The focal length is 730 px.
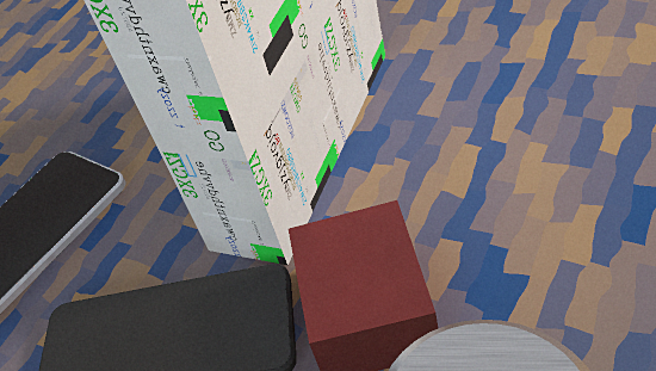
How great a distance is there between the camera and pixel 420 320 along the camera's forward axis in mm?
342

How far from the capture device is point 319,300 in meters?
0.357

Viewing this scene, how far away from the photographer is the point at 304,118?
420mm

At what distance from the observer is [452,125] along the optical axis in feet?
1.566

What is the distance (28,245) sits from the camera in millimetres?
467

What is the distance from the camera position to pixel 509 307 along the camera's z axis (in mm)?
379

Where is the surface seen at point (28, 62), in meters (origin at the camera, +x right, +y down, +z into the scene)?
(-0.271, -0.111, 0.642)

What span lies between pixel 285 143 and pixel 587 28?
0.800 feet

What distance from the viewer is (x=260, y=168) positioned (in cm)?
37.6

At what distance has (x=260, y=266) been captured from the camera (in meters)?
0.417

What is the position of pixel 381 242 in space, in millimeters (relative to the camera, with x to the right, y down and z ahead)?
(27, 29, 374)

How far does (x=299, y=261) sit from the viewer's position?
0.375 m

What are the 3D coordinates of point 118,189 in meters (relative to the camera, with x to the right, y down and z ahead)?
(-0.144, 0.002, 0.492)
